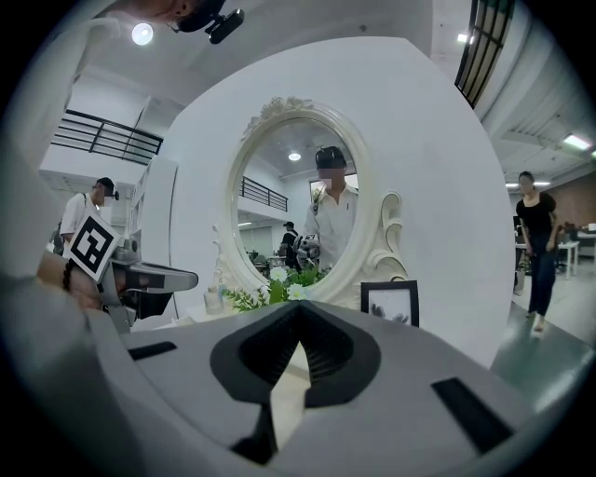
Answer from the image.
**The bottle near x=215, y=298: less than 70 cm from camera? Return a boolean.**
True

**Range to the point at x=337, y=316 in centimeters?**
7.9 cm

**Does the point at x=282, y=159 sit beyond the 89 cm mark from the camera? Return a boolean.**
False

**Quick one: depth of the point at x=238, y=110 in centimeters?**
58.7 cm

